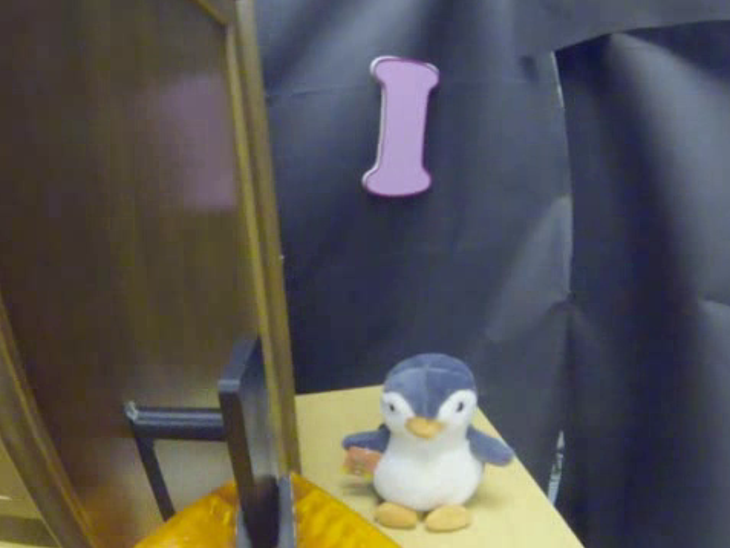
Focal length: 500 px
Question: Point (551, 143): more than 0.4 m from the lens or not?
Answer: Yep.

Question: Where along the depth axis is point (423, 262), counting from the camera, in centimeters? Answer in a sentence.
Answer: The depth of point (423, 262) is 102.1 cm.

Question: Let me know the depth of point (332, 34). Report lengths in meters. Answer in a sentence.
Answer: The estimated depth of point (332, 34) from the camera is 0.862 m.

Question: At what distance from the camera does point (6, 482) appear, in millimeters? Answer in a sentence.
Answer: The camera is separated from point (6, 482) by 354 mm.

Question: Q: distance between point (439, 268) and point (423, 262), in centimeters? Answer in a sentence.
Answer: The 3D distance between point (439, 268) and point (423, 262) comes to 4.0 cm.

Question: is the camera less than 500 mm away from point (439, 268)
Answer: Nope.

